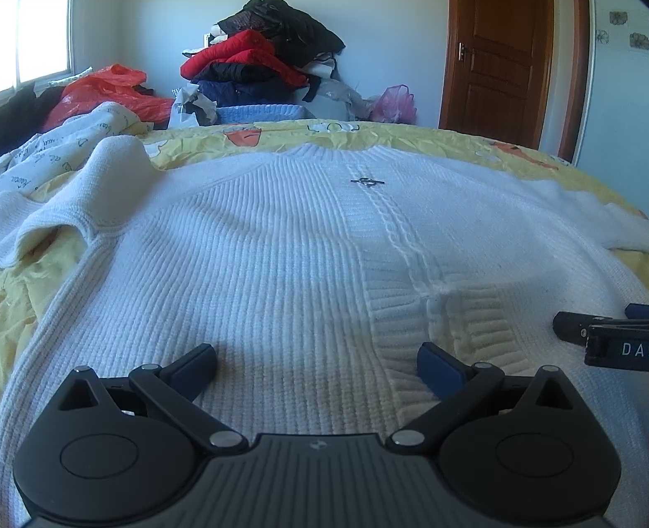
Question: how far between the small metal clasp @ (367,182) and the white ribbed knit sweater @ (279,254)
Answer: I'd say 16.0 centimeters.

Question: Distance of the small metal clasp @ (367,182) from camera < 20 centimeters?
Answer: no

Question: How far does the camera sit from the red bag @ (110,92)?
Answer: Estimated at 63.8 centimeters.

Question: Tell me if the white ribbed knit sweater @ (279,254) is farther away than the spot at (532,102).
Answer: no

